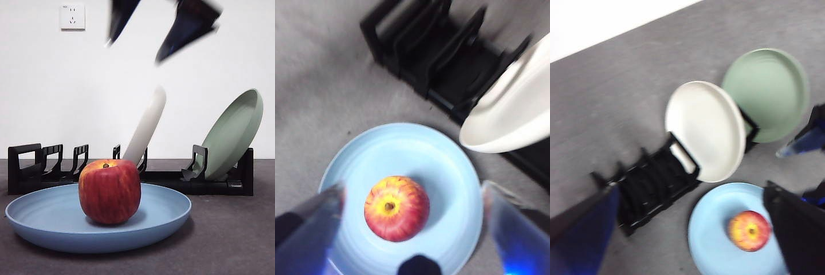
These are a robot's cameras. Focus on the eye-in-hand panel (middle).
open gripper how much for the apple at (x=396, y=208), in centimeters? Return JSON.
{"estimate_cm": 6.6}
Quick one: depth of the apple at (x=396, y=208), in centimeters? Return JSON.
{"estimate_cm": 26.4}
